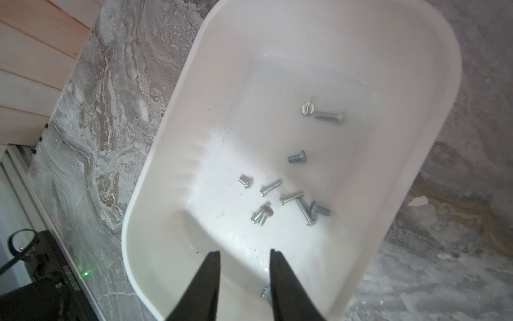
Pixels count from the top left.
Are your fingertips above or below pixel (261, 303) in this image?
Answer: above
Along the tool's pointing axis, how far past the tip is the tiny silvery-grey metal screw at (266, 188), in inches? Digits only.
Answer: 3.2
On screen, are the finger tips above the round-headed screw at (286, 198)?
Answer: no
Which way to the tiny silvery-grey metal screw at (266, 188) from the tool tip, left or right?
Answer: right
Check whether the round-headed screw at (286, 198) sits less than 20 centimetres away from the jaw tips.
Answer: yes
